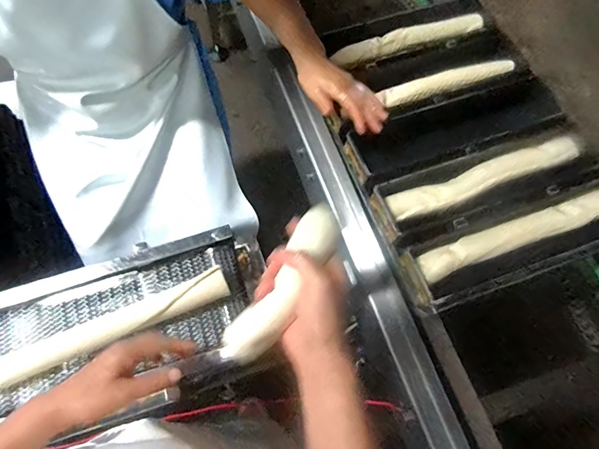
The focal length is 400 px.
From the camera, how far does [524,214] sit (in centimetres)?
65.2

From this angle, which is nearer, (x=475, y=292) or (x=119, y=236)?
(x=475, y=292)

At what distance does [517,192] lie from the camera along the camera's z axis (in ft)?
2.20

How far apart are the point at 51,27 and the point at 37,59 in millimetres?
88

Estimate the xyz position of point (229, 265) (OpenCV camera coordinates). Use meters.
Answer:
(-0.126, 0.074, 0.697)

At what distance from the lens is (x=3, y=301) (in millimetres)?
630

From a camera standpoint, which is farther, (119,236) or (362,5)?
(362,5)

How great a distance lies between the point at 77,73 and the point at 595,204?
35.86 inches

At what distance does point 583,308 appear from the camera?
0.81m

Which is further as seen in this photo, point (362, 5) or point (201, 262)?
point (362, 5)

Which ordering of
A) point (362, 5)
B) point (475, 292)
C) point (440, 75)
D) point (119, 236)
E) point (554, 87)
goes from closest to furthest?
point (475, 292) → point (440, 75) → point (119, 236) → point (362, 5) → point (554, 87)

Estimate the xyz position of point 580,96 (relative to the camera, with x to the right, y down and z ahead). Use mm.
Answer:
(1263, -576, 1887)

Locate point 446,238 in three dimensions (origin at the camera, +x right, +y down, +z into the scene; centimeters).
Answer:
(22.7, 2.3, 63.4)

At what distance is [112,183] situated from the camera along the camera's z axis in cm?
81.7

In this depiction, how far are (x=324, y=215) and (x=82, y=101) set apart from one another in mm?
575

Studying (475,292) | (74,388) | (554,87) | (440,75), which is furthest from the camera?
(554,87)

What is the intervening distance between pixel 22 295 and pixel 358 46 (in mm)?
756

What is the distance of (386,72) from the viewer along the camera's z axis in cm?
75.7

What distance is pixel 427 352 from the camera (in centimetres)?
62.2

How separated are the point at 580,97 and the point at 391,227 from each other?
177.0cm

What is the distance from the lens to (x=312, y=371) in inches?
14.70

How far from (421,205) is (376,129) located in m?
0.14

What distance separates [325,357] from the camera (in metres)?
0.37
